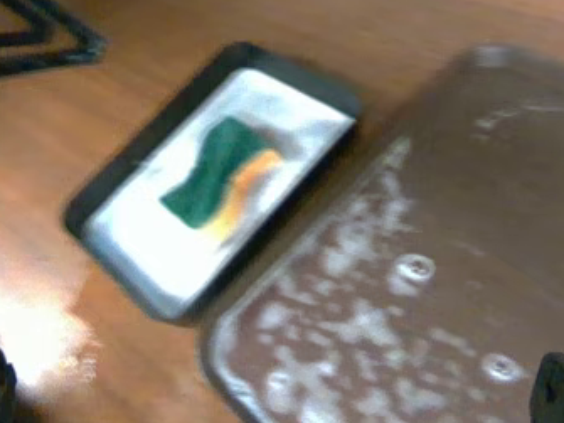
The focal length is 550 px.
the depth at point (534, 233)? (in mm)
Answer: Looks like 436 millimeters.
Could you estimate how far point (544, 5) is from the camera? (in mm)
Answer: Approximately 548 millimeters.
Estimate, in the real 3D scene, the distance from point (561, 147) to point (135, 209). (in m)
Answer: roughly 0.40 meters
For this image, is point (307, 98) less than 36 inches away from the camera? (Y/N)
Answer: Y
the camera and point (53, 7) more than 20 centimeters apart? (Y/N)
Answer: Y
